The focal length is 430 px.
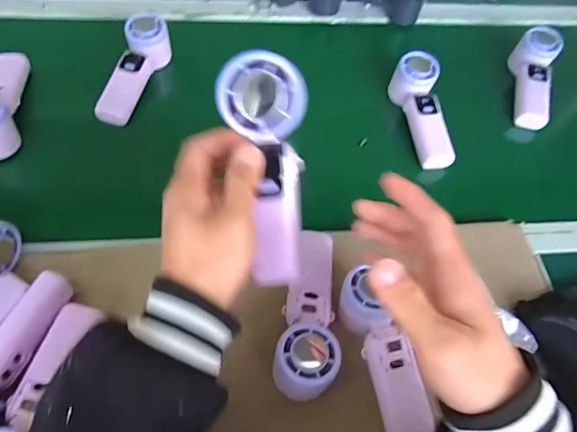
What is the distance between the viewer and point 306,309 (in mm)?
410

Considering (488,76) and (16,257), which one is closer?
(16,257)

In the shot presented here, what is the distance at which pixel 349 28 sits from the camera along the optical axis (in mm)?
748

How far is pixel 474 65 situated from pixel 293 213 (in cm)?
58.6

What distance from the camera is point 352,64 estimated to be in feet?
2.559

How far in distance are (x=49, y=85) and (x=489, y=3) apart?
29.84 inches

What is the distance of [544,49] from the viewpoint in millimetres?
661

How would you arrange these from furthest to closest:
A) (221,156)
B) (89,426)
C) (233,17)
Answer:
(233,17), (221,156), (89,426)

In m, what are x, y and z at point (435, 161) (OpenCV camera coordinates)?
(0.189, -0.069, 0.567)

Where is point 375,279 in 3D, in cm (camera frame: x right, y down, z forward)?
(4.9, 3.7, 24.9)

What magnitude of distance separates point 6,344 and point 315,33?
0.639m

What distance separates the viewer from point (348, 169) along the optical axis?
837mm

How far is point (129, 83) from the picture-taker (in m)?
0.560

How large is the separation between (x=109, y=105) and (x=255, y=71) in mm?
334

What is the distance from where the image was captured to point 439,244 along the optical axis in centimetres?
26.5

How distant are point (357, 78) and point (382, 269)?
0.612 meters

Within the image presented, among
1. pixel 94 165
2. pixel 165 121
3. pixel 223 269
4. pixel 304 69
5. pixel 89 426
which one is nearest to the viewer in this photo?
pixel 89 426

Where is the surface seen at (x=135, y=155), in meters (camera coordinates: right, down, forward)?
(-0.191, -0.075, 0.529)

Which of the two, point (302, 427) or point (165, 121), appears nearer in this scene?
point (302, 427)

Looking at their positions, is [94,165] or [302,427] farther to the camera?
[94,165]

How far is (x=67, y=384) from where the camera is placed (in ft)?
0.750

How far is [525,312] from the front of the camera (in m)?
0.452

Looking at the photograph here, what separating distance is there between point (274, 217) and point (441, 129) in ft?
1.146
